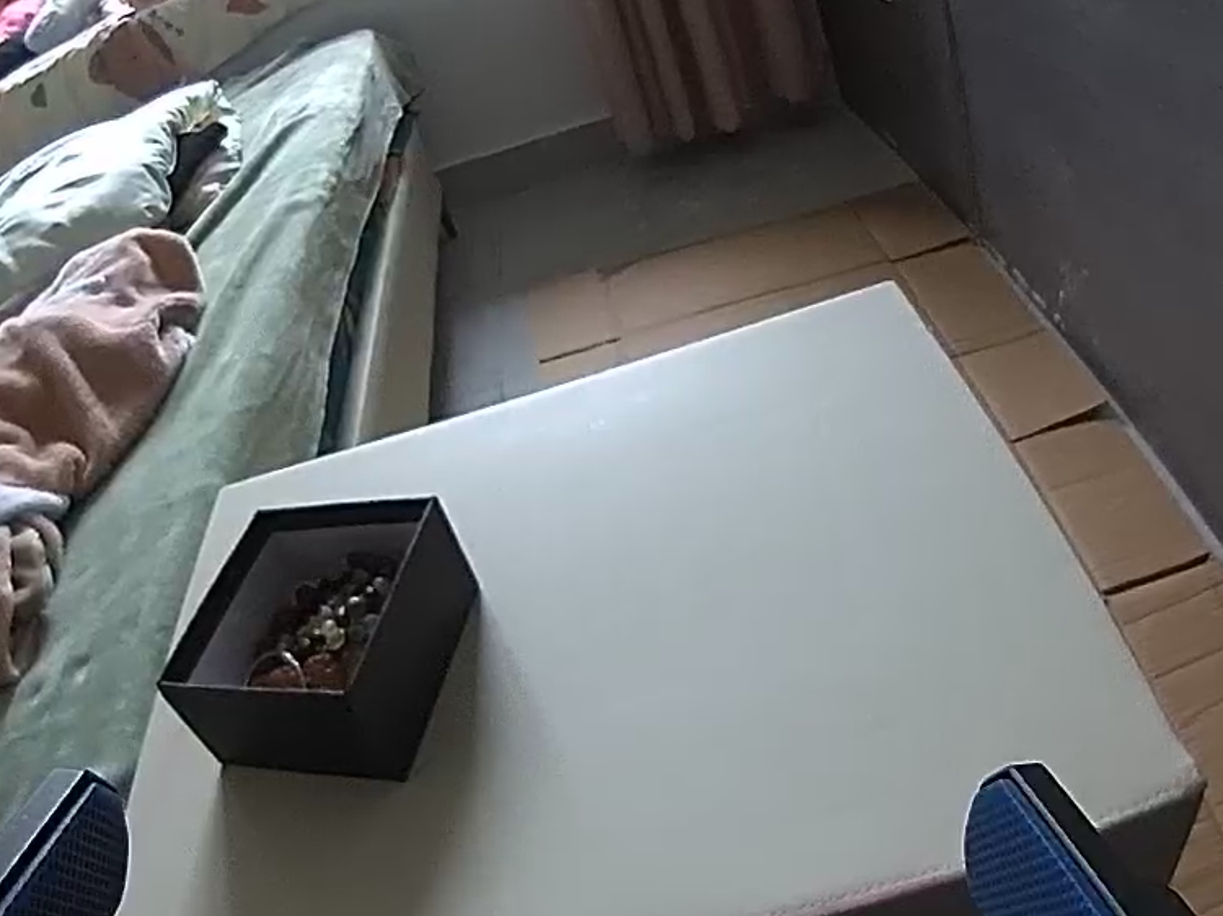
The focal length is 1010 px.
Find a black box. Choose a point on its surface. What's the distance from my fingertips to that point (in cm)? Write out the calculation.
Where the fingertips would meet: at (550, 769), depth: about 12.9 cm
Black box: at (367, 734), depth: about 38.7 cm
Forward = object depth - fingertip depth = 38.7 - 12.9 = 25.8 cm
Right of the fingertips: about -7.0 cm
Down from the fingertips: about 5.9 cm
Straight-line distance = sqrt(forward^2 + right^2 + down^2) = sqrt(25.8^2 + (-7.0)^2 + 5.9^2) = 27.4 cm
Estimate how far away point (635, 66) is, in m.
1.726
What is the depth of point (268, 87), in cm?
159.0
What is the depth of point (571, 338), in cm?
152.0
